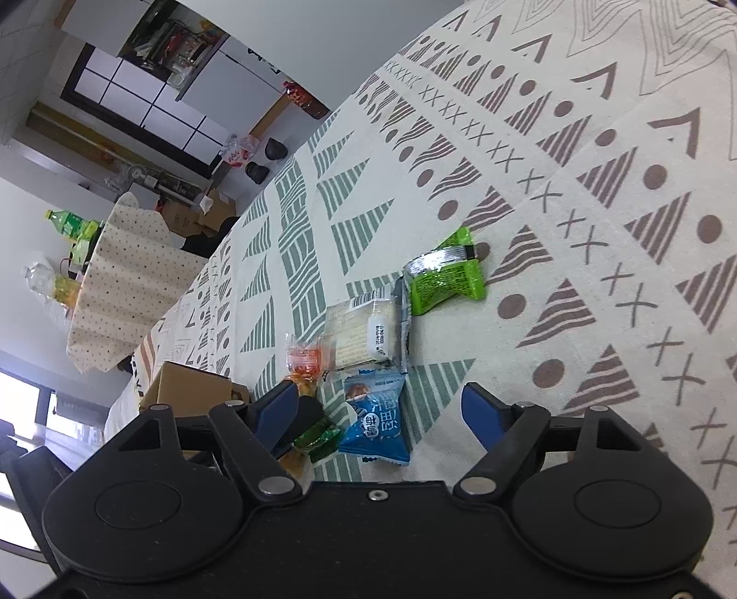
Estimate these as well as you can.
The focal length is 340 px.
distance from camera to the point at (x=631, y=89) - 15.4 cm.
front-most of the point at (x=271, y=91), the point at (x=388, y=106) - The point at (x=388, y=106).
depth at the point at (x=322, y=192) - 38.3 cm.
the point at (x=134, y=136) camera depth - 232.3 cm.
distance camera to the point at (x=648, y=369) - 12.1 cm.
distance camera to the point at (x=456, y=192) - 24.5 cm.
